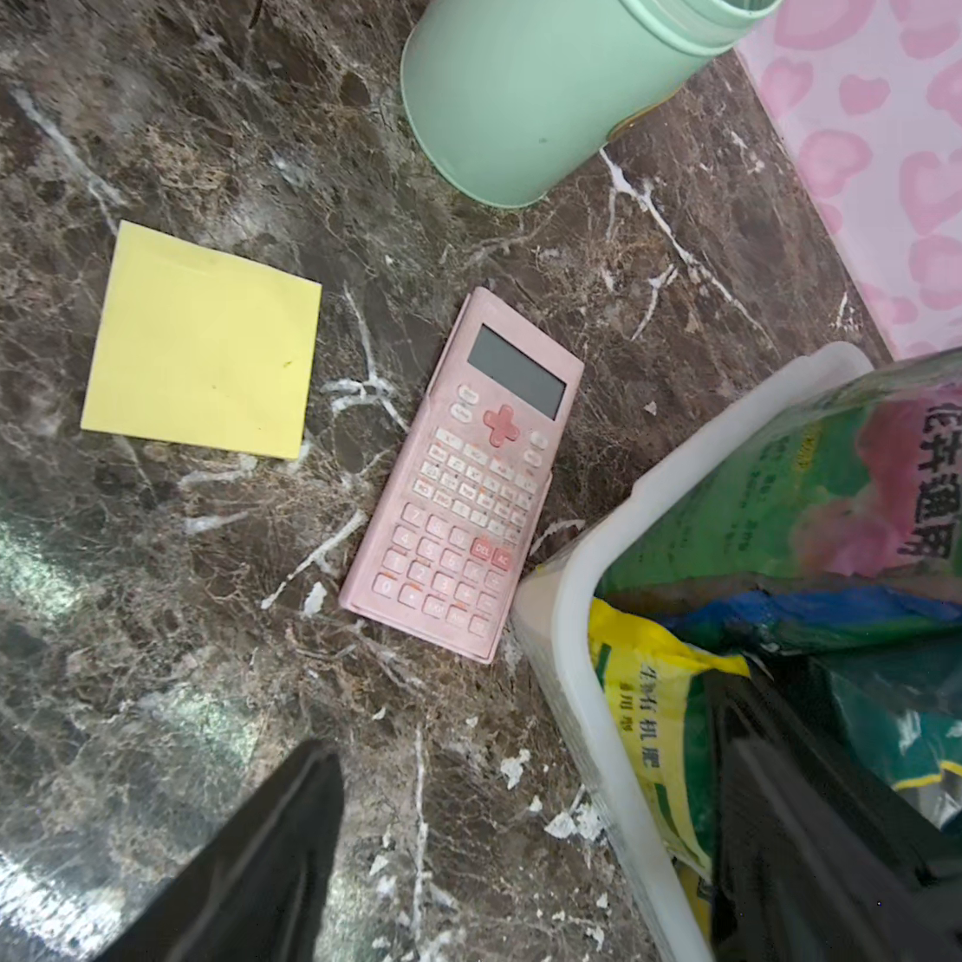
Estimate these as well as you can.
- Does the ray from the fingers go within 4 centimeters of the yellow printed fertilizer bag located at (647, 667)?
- No
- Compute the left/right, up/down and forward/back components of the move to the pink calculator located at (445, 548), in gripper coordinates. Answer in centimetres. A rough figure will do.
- 4 centimeters left / 8 centimeters down / 16 centimeters forward
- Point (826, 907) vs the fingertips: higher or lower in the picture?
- Lower
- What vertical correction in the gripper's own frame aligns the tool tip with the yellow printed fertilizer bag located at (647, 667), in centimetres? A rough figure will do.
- 8 centimeters down
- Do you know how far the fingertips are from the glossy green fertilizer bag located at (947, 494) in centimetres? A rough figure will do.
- 15 centimeters
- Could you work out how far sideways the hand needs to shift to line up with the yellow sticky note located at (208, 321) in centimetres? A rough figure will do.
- 13 centimeters left
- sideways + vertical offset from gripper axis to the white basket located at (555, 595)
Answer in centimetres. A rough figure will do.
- 1 centimeter right / 5 centimeters down
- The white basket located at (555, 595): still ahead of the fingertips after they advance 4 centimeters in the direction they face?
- Yes
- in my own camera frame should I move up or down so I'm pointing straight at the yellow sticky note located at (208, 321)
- Up
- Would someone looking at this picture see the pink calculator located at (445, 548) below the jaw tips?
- No
